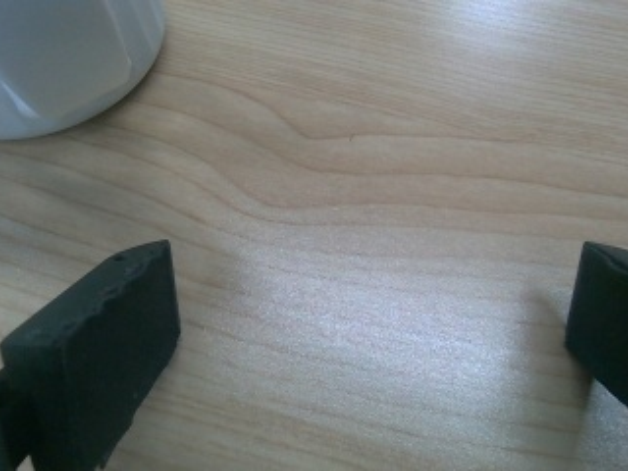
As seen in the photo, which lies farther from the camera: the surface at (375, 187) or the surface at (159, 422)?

surface at (375, 187)

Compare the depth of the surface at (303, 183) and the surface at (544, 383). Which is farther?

surface at (303, 183)

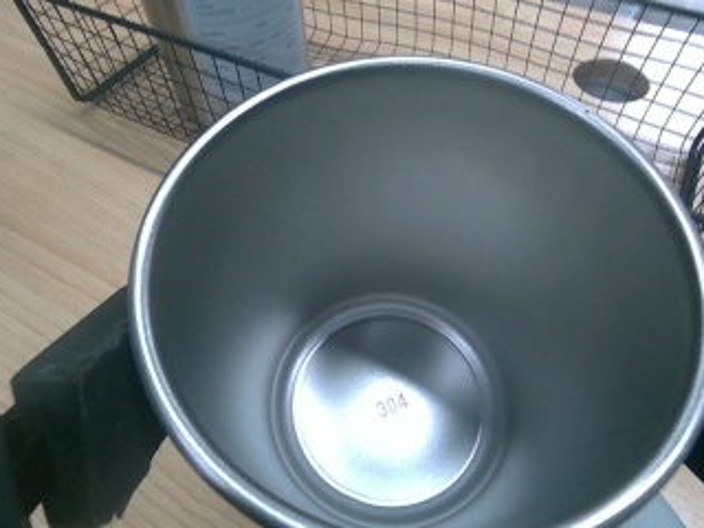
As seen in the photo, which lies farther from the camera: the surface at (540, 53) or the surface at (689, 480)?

surface at (540, 53)

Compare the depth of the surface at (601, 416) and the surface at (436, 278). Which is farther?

surface at (436, 278)

